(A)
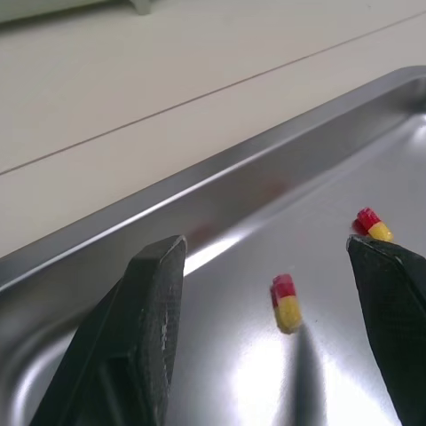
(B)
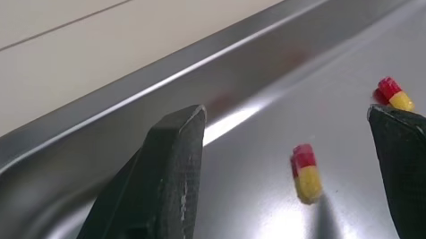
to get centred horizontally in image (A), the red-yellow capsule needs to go left.
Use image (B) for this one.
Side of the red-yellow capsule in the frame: right.
